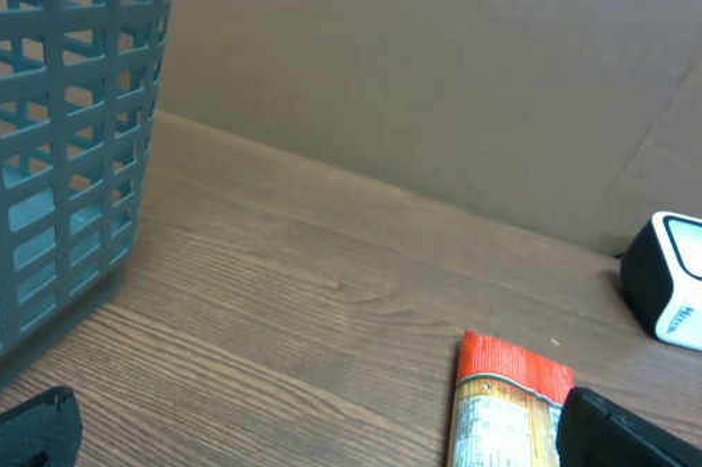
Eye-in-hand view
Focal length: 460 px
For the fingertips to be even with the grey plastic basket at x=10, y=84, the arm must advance 0.110 metres.
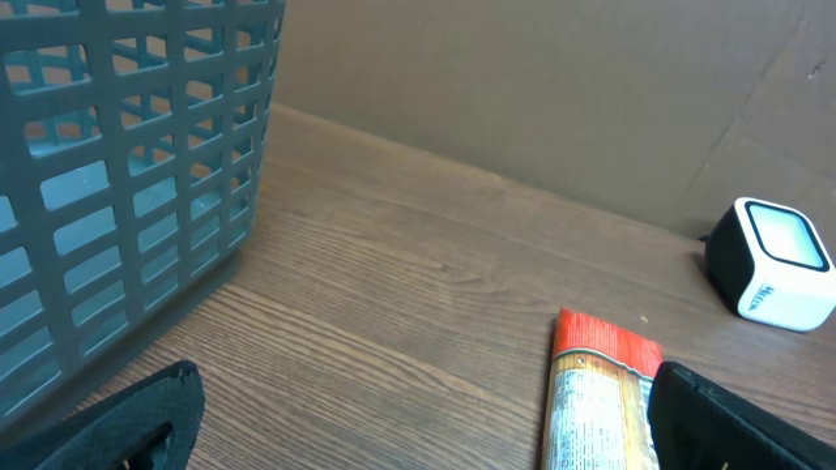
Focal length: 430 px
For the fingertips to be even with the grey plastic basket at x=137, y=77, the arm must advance 0.111 metres.
